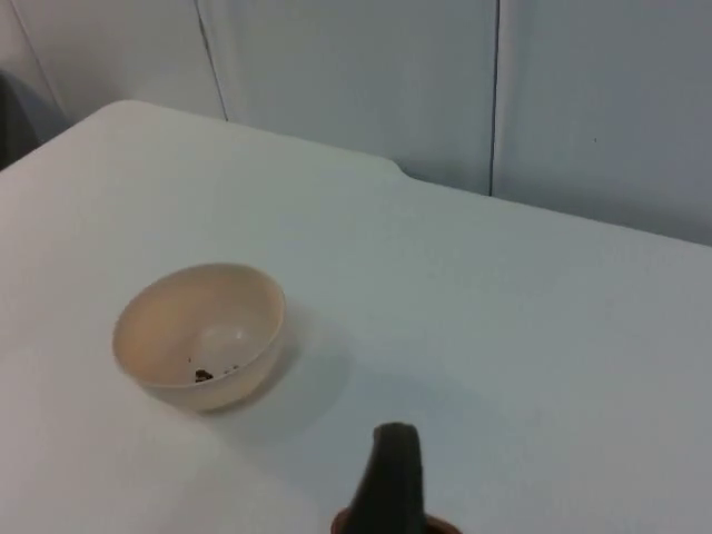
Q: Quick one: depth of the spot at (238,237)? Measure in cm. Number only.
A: 75.2
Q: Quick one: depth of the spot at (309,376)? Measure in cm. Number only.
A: 59.4
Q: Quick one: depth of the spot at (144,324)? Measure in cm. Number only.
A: 59.2
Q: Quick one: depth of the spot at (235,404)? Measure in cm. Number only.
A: 57.9
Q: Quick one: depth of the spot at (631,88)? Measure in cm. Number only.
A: 62.8
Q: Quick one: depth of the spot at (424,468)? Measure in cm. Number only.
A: 51.5
